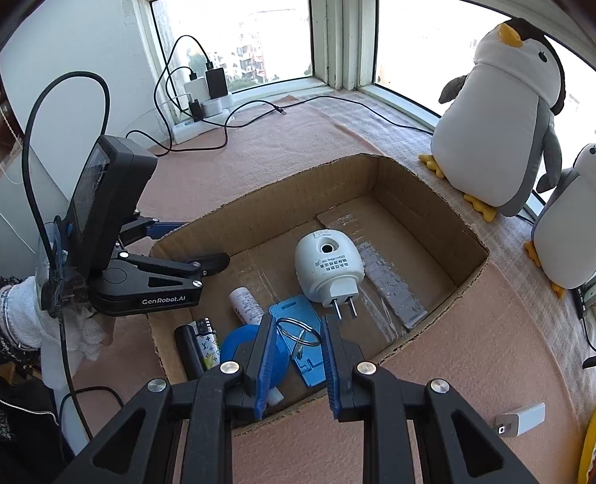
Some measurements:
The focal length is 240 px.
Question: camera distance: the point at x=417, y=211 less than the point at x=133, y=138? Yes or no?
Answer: Yes.

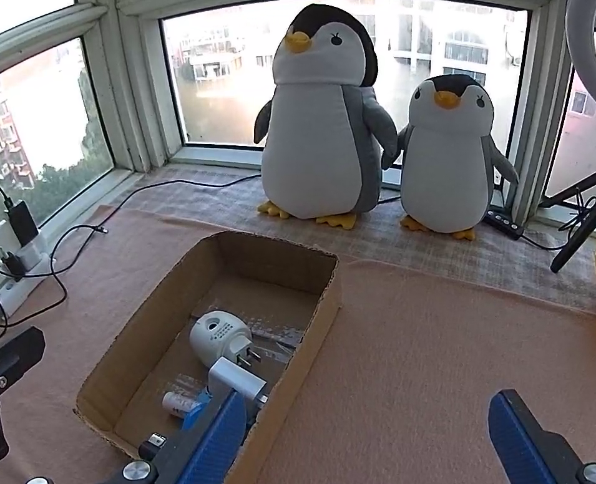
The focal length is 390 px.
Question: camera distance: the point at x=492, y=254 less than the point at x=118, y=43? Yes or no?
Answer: Yes.

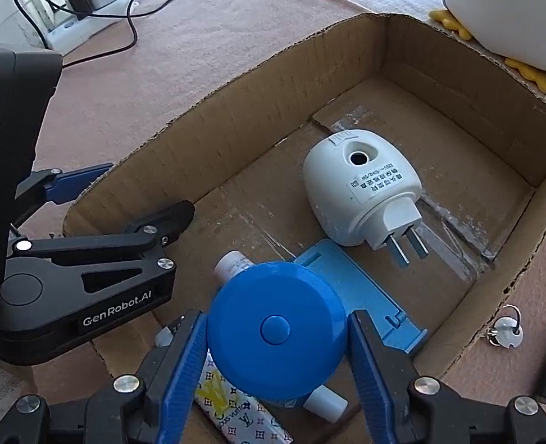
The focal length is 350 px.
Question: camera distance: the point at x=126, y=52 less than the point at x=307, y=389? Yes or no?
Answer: No.

